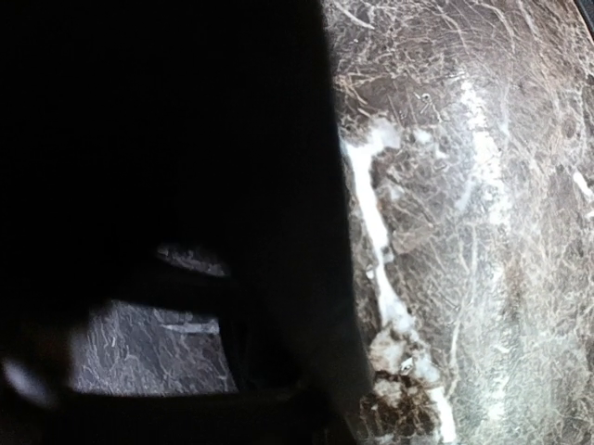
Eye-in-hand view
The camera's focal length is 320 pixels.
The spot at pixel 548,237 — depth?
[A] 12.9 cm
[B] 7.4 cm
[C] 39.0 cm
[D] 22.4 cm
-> [B]
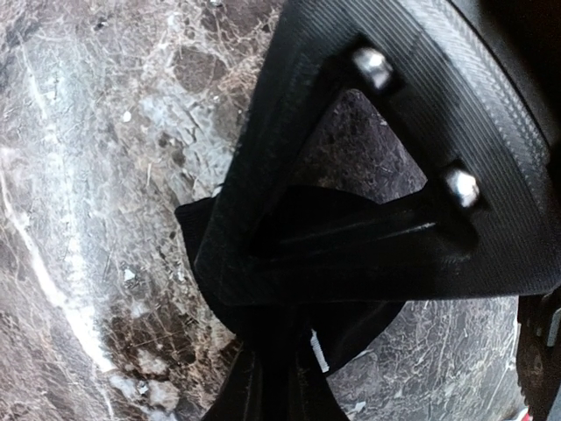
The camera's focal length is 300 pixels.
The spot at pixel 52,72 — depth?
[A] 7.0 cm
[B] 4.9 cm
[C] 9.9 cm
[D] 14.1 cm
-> [A]
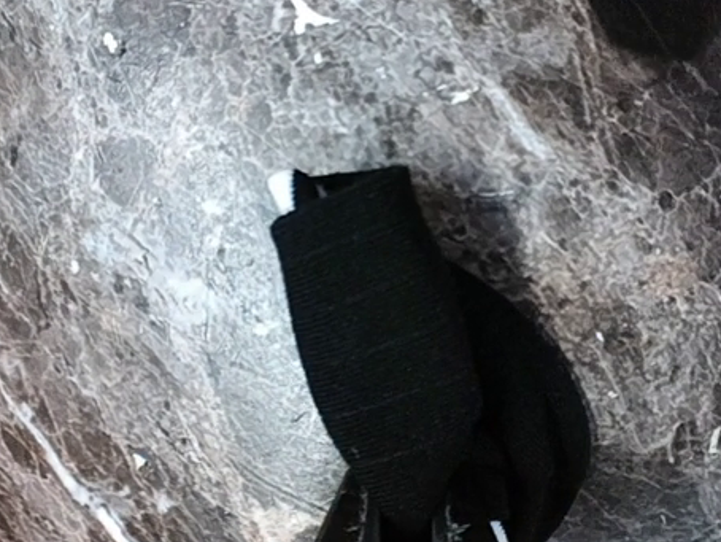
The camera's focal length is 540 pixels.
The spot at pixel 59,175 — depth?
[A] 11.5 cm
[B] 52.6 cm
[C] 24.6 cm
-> [A]
